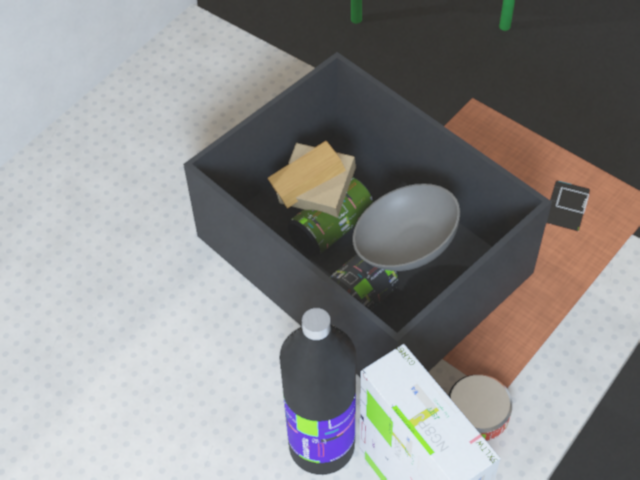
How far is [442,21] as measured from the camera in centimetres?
275.1

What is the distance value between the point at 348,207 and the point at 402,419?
1.475 ft

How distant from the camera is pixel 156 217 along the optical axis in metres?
1.627

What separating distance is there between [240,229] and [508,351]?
0.406 meters

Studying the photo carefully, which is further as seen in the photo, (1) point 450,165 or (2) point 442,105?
(2) point 442,105

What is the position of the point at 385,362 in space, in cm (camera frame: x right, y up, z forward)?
(7.5, -14.0, 122.1)

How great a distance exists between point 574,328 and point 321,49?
1391 millimetres

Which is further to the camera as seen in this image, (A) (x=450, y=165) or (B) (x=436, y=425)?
(A) (x=450, y=165)

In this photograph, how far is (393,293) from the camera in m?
1.535

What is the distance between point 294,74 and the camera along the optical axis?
5.894ft

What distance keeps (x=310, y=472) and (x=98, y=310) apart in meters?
0.395

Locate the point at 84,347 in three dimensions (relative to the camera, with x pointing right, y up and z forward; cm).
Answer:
(-32.9, -15.0, 149.7)

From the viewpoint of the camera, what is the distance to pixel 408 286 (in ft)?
5.057

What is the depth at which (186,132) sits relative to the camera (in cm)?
172.6

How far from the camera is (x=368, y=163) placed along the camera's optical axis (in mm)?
1676

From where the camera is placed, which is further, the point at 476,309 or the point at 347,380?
the point at 476,309

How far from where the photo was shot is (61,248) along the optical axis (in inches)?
62.89
